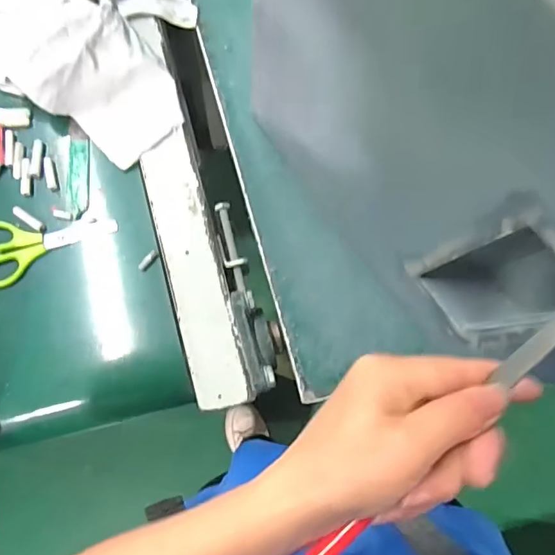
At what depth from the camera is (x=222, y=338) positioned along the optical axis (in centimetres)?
44.0

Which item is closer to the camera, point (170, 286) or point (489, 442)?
point (489, 442)

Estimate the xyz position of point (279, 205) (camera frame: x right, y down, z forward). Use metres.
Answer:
(0.000, -0.065, 0.477)

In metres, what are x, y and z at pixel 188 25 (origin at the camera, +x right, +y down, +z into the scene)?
(-0.088, -0.245, 0.504)

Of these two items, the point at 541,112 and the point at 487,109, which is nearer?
the point at 541,112

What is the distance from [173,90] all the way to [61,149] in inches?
4.75

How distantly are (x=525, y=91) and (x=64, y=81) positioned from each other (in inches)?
14.88

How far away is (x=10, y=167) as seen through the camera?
0.46 m

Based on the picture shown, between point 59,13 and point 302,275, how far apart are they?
301mm

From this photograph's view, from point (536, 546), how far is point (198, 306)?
112.5 centimetres

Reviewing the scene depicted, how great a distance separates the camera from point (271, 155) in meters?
0.48

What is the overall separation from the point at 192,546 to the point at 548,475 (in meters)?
1.25

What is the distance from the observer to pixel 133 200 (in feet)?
1.52

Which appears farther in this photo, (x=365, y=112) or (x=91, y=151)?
(x=91, y=151)

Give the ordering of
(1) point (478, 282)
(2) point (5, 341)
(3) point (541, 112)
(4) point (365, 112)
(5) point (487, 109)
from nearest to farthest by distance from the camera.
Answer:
(3) point (541, 112) < (5) point (487, 109) < (4) point (365, 112) < (1) point (478, 282) < (2) point (5, 341)

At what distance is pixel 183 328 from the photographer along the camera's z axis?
0.44 metres

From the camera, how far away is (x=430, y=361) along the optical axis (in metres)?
0.23

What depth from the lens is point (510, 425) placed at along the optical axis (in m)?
1.26

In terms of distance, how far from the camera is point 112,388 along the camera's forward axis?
1.469ft

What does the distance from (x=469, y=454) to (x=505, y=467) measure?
46.73 inches

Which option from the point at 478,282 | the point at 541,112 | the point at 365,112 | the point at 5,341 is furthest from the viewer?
the point at 5,341

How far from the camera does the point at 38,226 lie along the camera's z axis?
0.45 metres

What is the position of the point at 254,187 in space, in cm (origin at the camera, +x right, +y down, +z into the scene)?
(-2.3, -8.3, 48.1)
